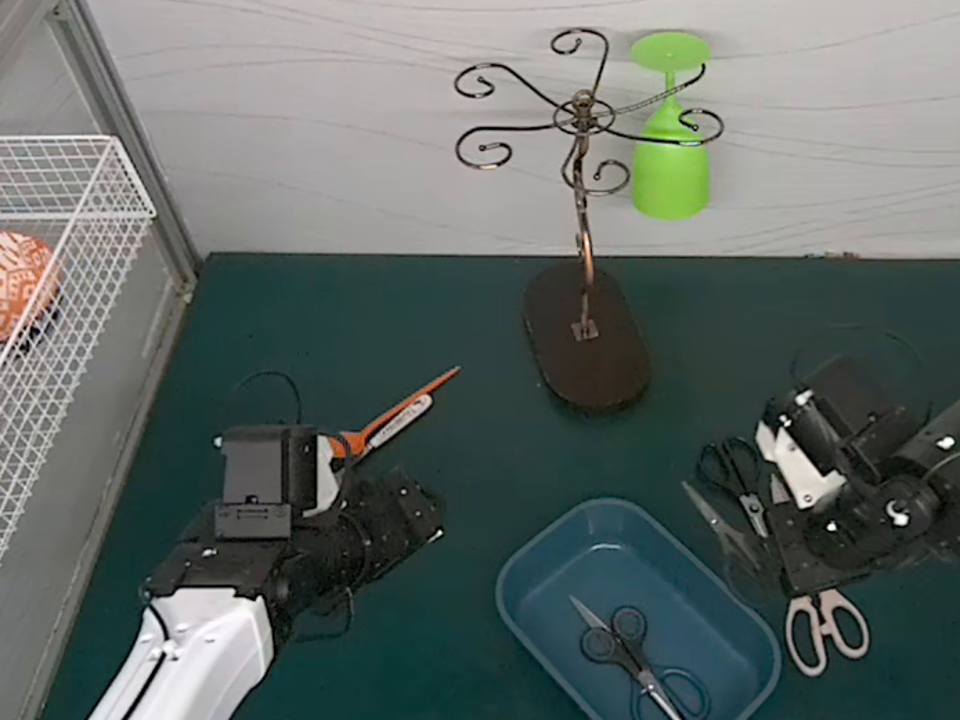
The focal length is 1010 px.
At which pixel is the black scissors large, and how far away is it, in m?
(649, 687), 0.883 m
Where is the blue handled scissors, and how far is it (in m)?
(668, 706), 0.871 m
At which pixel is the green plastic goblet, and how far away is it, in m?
(668, 160), 1.007 m
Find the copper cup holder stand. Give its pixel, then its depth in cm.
(587, 330), 114.7 cm
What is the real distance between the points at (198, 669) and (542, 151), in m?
0.50
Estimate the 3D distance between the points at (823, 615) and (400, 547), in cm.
40.5
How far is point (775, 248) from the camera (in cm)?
127.1
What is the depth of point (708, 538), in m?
0.82
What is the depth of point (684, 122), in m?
0.89
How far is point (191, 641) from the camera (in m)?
0.55
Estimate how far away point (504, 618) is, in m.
0.88
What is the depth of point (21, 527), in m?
0.64
